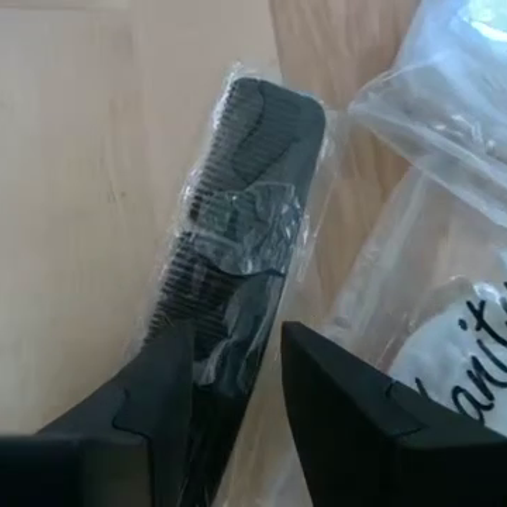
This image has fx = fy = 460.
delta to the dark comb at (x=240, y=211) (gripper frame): Left: 0.0in, then up: 1.0in, then forward: 0.8in
